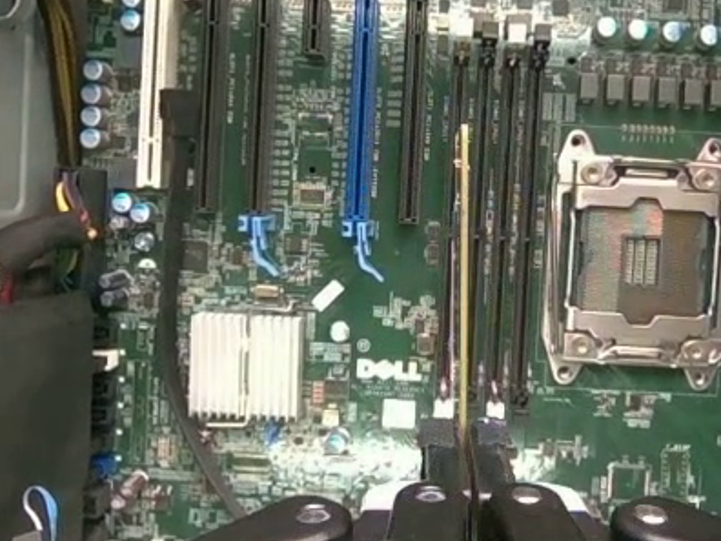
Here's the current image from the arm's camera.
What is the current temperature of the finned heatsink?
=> The photo cannot show that.
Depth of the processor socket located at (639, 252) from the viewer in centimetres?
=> 28.2 cm
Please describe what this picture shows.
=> The picture shows a gripper holding a thin board edge-on above a green computer motherboard with expansion slots, memory slots, a finned heatsink and a processor socket.
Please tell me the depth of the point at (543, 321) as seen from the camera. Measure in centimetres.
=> 29.0 cm
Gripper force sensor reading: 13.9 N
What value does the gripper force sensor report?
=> 13.9 N
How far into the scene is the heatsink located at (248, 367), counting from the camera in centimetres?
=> 29.9 cm
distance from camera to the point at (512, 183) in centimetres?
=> 28.4 cm
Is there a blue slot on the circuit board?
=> Yes, there is.
